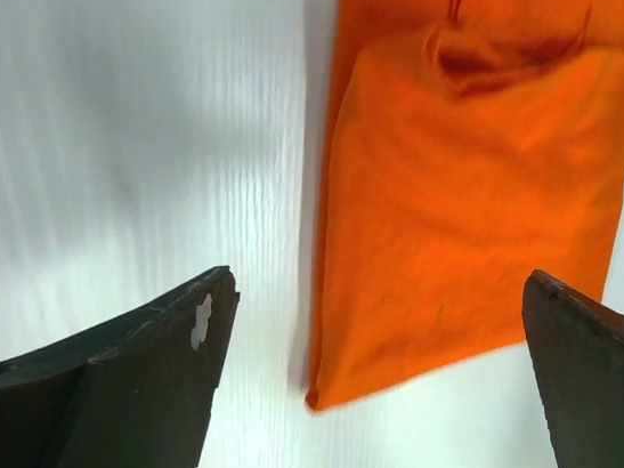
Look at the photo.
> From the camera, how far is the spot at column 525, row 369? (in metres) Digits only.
0.358
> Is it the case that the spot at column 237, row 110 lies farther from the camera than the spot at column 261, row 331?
No
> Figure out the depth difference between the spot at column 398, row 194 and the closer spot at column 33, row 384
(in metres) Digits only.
0.157
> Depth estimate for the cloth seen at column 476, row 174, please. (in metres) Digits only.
0.249
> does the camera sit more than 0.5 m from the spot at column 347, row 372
No
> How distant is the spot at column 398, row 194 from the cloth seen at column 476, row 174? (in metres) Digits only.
0.051
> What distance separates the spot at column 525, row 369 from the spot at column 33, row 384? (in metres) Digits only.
0.358
